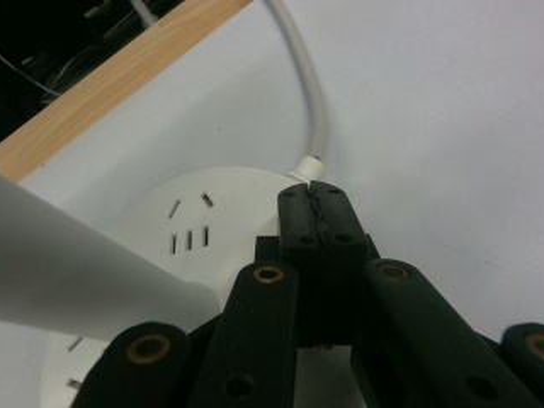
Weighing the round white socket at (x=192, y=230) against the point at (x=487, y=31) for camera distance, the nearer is the round white socket at (x=192, y=230).
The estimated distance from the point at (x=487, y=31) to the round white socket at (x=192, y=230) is 15.1 cm.
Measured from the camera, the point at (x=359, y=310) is 7.7 cm away.
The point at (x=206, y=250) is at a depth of 12.2 cm.
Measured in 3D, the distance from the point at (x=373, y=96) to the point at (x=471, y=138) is 4.6 cm.
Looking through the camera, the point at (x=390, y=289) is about 6.8 cm away.
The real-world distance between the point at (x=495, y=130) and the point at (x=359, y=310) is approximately 10.2 cm.
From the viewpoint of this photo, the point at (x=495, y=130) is 13.7 cm away.
